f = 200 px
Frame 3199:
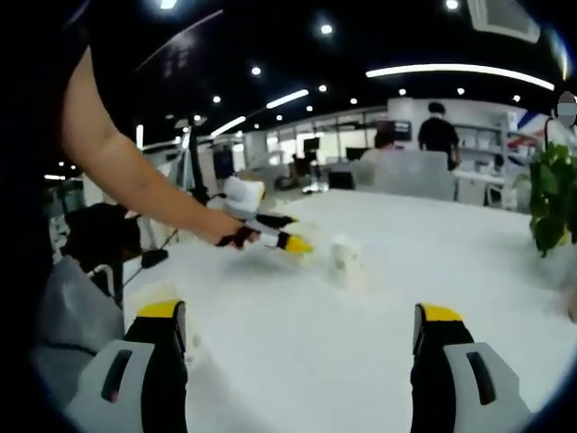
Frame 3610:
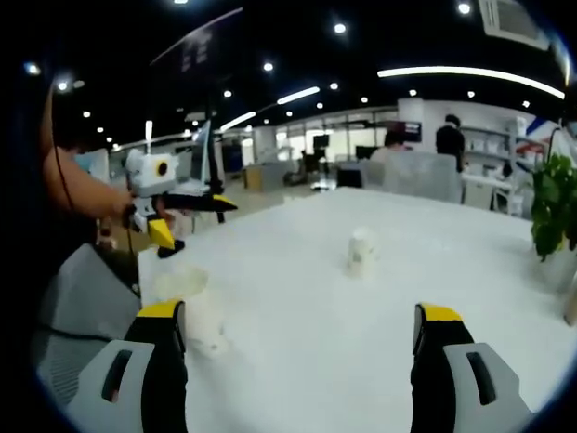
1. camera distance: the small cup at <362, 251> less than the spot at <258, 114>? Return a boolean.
True
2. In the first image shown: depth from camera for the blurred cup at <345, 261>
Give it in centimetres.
31.5 cm.
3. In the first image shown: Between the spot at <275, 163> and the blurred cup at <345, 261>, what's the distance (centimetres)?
583.5 cm.
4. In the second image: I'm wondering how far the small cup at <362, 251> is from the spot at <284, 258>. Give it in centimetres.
19.4 cm.
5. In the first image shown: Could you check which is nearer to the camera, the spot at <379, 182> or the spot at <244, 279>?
The spot at <244, 279>.
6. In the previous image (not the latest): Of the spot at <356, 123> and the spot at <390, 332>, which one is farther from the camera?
The spot at <356, 123>.
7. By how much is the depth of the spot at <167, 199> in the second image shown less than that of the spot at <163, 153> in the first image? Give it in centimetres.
490.3 cm.
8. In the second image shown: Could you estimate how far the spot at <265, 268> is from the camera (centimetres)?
42.4 cm.
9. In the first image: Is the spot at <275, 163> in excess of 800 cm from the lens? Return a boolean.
False
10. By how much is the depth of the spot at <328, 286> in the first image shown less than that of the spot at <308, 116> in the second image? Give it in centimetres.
524.7 cm.
